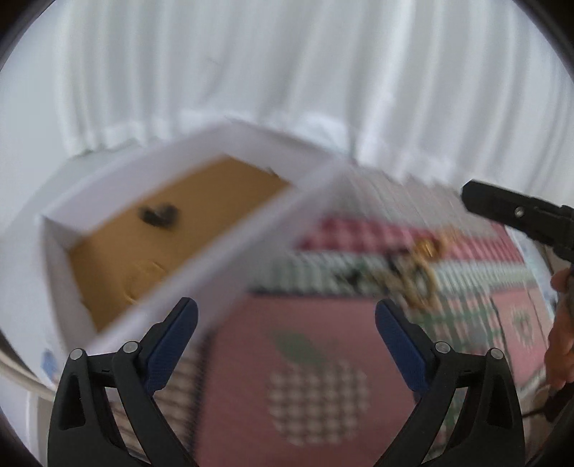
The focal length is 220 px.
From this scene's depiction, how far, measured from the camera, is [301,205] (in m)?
0.259

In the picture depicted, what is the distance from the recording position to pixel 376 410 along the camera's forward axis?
16.7cm

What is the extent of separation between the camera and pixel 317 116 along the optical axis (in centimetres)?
56.0

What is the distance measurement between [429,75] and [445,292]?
490 millimetres

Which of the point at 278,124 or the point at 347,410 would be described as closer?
the point at 347,410

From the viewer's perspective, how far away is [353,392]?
18.5cm

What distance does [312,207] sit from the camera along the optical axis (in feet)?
0.976

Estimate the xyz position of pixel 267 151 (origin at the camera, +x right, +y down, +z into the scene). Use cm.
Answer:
(-3.7, -18.2, 44.0)

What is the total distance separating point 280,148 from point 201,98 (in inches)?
11.70

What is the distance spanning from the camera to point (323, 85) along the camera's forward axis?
0.488 m

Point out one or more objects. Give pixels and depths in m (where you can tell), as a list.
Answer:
- white-walled box (230,234)
- patchwork cloth (316,377): 0.197 m
- dark watch (158,214): 0.290 m
- gold bangle (144,277)

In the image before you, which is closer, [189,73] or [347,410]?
[347,410]

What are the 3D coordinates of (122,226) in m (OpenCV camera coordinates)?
(-0.285, -0.018, 0.308)

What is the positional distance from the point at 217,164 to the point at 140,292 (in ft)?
1.121

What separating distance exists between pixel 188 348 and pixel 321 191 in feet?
0.848

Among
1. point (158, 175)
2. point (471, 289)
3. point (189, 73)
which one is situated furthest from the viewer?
point (189, 73)

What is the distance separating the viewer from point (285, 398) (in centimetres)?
17.8

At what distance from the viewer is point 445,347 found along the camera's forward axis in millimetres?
60
